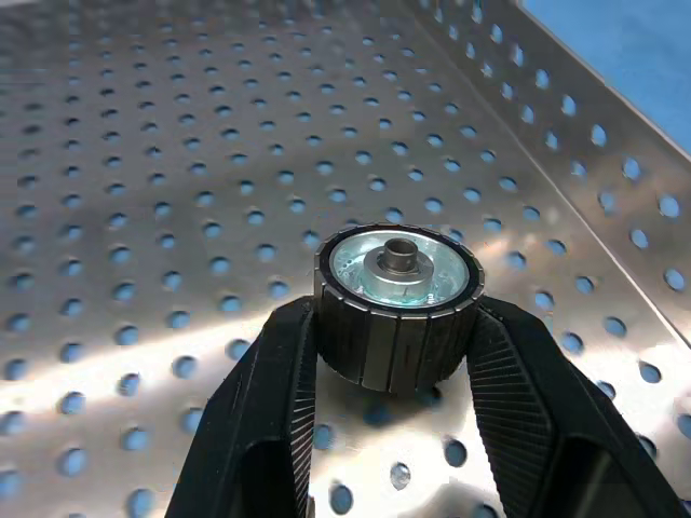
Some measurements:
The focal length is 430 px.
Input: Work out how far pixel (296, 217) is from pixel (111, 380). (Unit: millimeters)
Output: Best guess: 80mm.
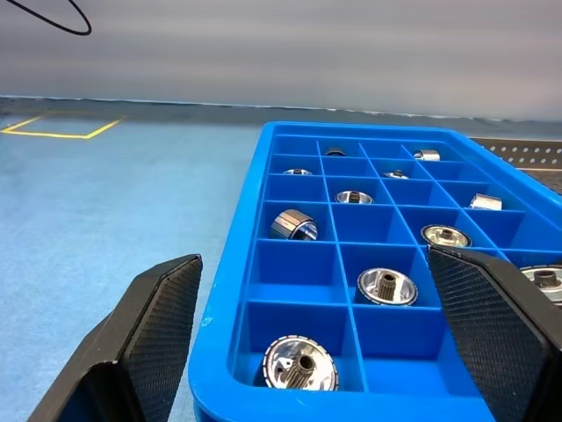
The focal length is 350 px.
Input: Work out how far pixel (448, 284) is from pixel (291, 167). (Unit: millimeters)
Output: Best guess: 249mm.
